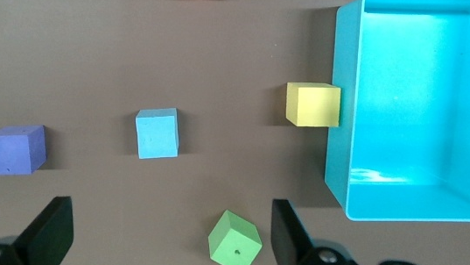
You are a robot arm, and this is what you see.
Query: is the blue block at [157, 125] thinner than 7 centimeters across
Return a boolean.
Result: True
Query: What distance is the blue block at [157, 125] from the camera at, in cm? Use a full sentence.
Result: The blue block at [157, 125] sits 49.7 centimeters from the camera.
